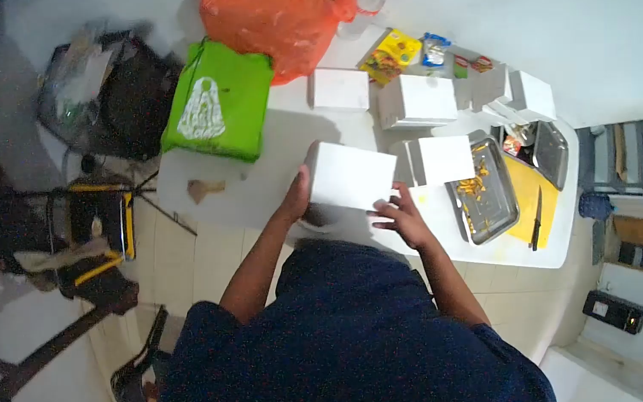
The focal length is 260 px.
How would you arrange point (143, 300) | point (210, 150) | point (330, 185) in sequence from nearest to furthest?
point (330, 185), point (210, 150), point (143, 300)

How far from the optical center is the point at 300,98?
74.3cm

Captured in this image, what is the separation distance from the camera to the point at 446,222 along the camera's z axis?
774 millimetres

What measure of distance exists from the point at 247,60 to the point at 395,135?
19.16 inches

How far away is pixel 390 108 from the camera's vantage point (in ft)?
2.280

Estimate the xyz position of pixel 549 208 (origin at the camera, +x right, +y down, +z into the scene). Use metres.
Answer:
(1.004, 0.033, 0.837)

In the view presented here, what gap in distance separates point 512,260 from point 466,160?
492mm

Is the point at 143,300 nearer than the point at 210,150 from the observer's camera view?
No

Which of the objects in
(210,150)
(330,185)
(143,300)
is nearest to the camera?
(330,185)

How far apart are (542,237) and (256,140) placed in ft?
3.885

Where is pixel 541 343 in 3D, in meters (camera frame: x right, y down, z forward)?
(2.301, 1.545, 1.731)

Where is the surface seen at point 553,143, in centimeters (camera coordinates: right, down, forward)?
(105.9, -27.2, 83.0)

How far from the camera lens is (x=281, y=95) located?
765 mm

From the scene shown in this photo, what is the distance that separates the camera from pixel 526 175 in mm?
820

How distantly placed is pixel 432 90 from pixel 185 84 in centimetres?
65.2

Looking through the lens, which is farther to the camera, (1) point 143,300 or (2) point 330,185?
(1) point 143,300

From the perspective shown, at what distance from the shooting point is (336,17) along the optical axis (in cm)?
50.1

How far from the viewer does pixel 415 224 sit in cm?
50.0

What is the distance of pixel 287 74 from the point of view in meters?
0.692

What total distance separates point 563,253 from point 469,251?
2.389ft

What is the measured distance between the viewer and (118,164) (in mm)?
1077

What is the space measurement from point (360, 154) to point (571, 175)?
3.947 feet
